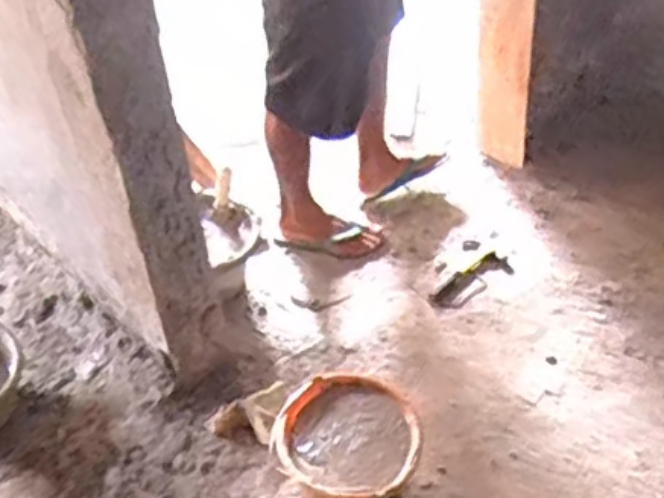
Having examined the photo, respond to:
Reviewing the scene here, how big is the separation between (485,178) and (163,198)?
0.948 m

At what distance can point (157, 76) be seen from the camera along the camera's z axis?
3.956ft

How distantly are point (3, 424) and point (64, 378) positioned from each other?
0.439 feet

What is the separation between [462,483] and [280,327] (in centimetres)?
50.1

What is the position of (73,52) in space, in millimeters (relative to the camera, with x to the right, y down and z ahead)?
(-332, -254, 1110)

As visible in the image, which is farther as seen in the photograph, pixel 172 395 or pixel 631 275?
pixel 631 275

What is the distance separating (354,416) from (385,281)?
45.1cm

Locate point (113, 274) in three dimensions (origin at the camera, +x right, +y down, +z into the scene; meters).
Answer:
(-0.387, 0.044, 1.521)

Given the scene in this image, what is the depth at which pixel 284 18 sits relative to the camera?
1.511 m

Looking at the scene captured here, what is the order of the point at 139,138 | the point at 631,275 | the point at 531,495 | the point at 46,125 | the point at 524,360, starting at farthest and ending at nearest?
the point at 631,275, the point at 524,360, the point at 531,495, the point at 46,125, the point at 139,138

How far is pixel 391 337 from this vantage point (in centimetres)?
171.9

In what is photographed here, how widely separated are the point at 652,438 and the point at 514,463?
10.65 inches

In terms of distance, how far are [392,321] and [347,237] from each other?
0.247 m

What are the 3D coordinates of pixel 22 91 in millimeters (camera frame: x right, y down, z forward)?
(-483, -245, 1347)

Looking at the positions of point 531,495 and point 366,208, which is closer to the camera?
point 531,495

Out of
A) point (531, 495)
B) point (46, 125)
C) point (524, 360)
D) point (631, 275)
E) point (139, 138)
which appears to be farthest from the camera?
point (631, 275)

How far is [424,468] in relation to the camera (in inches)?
58.89

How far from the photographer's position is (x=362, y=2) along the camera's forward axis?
1.544 m

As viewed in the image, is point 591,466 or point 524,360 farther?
point 524,360

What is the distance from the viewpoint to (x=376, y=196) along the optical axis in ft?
6.325

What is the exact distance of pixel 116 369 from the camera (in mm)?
1662

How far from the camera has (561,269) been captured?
6.077 ft

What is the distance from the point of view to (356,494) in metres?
1.337
